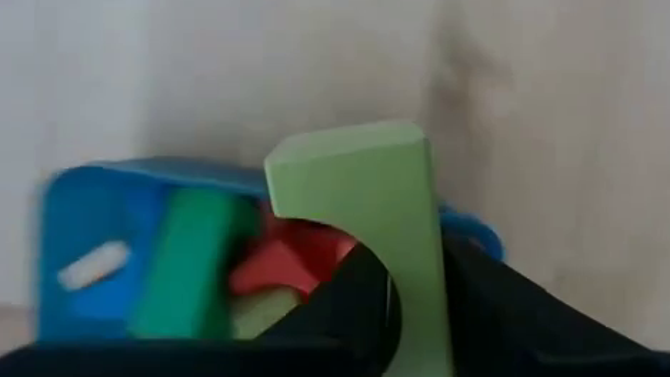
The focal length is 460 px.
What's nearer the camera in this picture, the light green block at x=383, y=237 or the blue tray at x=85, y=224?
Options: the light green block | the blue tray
the light green block
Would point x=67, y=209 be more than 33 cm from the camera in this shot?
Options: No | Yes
No
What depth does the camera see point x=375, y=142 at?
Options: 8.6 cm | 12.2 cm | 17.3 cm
8.6 cm
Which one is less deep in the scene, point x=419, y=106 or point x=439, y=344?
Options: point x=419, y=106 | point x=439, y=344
point x=439, y=344
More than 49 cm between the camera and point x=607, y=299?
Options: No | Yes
No
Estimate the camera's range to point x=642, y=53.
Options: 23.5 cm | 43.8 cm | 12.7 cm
23.5 cm
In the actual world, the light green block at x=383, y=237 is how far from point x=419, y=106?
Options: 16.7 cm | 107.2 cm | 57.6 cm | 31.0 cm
16.7 cm
